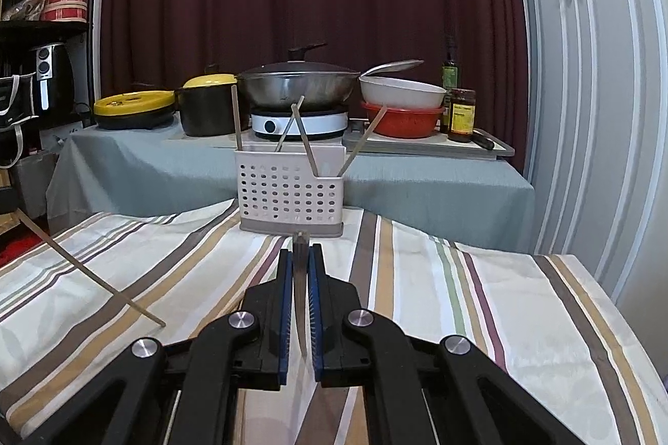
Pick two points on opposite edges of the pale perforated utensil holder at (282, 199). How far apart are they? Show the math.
Real span ≈ 18.2 cm
Edge pixels: (237, 188), (343, 191)
Span in pixels = sqrt((343 - 237)^2 + (191 - 188)^2) = 106 px
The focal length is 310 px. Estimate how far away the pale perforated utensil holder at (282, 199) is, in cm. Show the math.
Depth = focal length * real span / span in pixels = 310 * 18.2 / 106 = 53.2 cm
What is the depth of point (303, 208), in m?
0.523
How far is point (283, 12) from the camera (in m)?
1.087
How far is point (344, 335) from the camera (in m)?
0.076
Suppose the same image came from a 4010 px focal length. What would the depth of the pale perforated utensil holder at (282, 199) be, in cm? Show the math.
Depth = focal length * real span / span in pixels = 4010 * 18.2 / 106 = 688.5 cm
